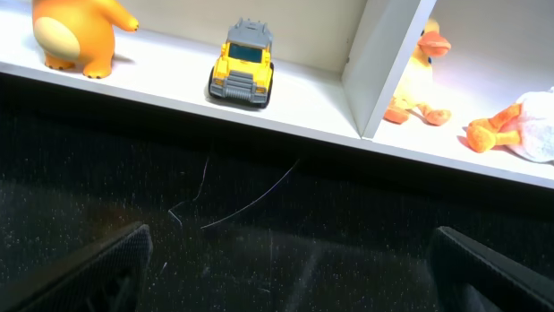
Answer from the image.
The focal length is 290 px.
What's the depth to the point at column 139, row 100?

11.4 inches

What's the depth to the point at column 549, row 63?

15.5 inches

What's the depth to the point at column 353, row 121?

13.0 inches

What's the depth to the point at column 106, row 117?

15.4 inches

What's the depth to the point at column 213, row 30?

17.1 inches

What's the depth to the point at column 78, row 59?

10.6 inches

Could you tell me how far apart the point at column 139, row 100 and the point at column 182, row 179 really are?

3.8 inches

